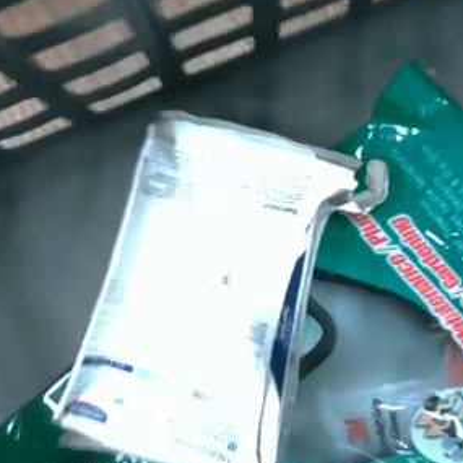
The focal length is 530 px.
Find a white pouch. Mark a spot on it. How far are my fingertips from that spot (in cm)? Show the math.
Where the fingertips would meet: pixel (223, 382), depth ~ 9.5 cm
White pouch: pixel (203, 293), depth ~ 18.7 cm
Ahead = object depth - fingertip depth = 18.7 - 9.5 = 9.2 cm
Right of the fingertips ~ -0.8 cm
Down from the fingertips ~ 0.1 cm
Total distance = sqrt(ahead**2 + right**2 + down**2) = sqrt(9.2**2 + (-0.8)**2 + 0.1**2) = 9.2 cm
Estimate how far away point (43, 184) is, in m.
0.214
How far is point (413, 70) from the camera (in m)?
0.202
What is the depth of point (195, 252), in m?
0.188
